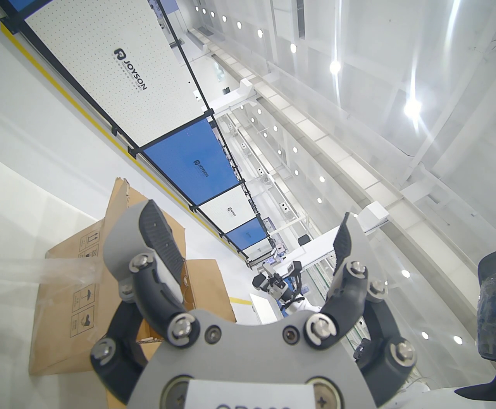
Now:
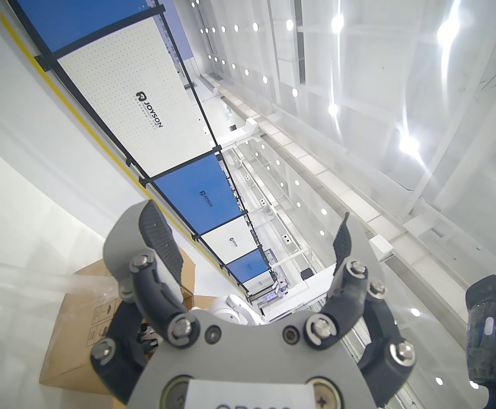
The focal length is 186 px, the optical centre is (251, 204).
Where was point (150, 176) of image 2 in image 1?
[139, 145]
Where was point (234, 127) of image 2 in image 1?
[227, 89]
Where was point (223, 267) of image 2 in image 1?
[222, 236]
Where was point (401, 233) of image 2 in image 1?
[398, 200]
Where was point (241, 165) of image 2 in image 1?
[237, 132]
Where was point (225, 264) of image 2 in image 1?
[225, 233]
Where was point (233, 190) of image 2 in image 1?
[229, 159]
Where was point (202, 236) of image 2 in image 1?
[200, 207]
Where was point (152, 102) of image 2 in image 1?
[132, 60]
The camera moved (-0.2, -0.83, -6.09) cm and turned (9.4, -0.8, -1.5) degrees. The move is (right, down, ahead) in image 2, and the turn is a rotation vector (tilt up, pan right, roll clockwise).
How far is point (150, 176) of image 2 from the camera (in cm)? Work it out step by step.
Same point in image 1: (139, 145)
Lens distortion: small
With the camera's turn undone = (139, 145) rotated by (-9.4, 0.8, 1.5) degrees = (148, 175)
Disparity in x = 148 - 150 = -2 px, too small to triangulate
Estimated depth ≈ 258.3 cm
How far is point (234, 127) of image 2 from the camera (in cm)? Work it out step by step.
Same point in image 1: (227, 89)
Lens distortion: small
With the camera's turn undone = (227, 89) rotated by (-9.4, 0.8, 1.5) degrees = (234, 127)
Disparity in x = 234 - 234 = 0 px, too small to triangulate
Estimated depth ≈ 774.6 cm
